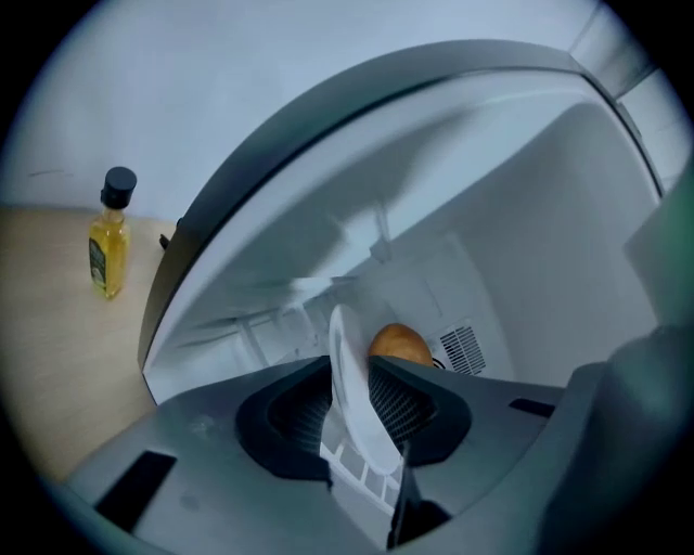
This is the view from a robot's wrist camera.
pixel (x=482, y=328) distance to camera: 18.0 cm
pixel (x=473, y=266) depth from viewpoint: 18.2 cm
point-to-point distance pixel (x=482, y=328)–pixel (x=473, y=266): 8.6 cm
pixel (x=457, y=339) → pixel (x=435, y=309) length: 5.4 cm
